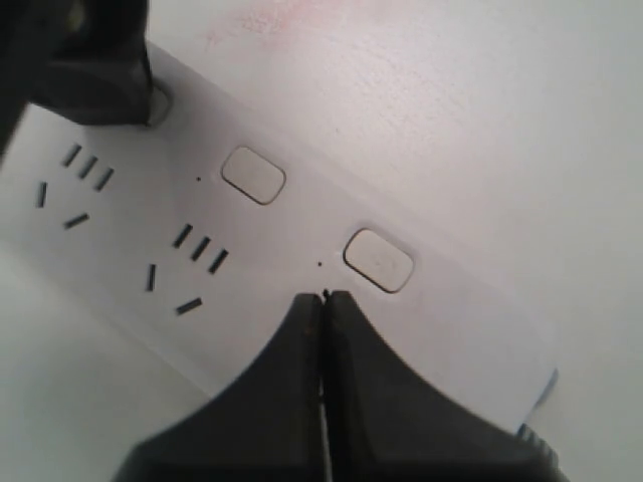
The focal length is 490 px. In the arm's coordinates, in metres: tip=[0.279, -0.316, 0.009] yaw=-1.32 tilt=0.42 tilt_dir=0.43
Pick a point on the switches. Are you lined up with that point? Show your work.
Switches: pixel (378, 260)
Where the gripper would land: (333, 327)
Error right in the picture: about 0.013 m
Error up in the picture: about 0.020 m
Picture right, in the arm's axes = (cos(yaw), sin(yaw)) = (cos(-1.32), sin(-1.32)) = (0.248, -0.969)
Picture up, in the arm's axes = (-sin(yaw), cos(yaw)) = (0.969, 0.248)
Move = error right * picture right + error up * picture up = 0.013 * (0.248, -0.969) + 0.020 * (0.969, 0.248) = (0.023, -0.008) m
Target = tip + move = (0.279, -0.316) + (0.023, -0.008) = (0.302, -0.324) m
Length of the move = sqrt(0.023^2 + (-0.008)^2) = 0.024 m
Lined up (within 0.02 m)? 0.024 >= 0.02, so no
